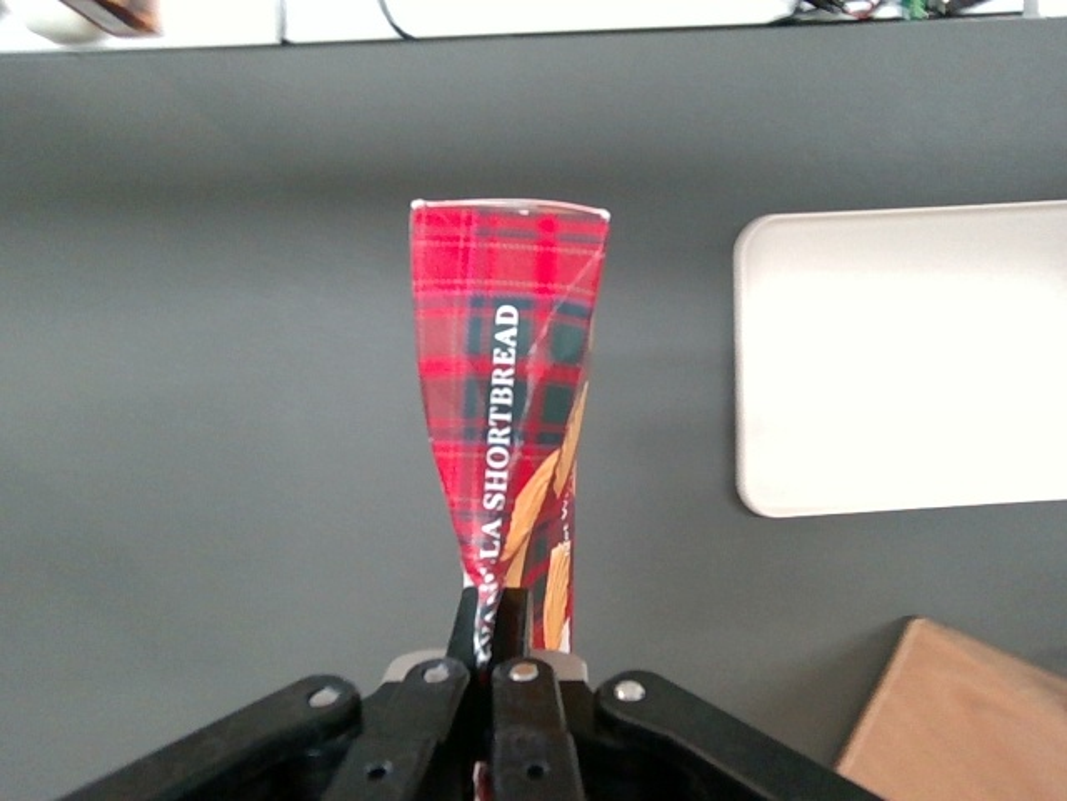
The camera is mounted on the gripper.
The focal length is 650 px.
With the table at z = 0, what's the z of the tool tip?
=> 412 mm
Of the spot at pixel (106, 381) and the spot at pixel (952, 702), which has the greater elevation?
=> the spot at pixel (952, 702)
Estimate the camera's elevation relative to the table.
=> 567 mm
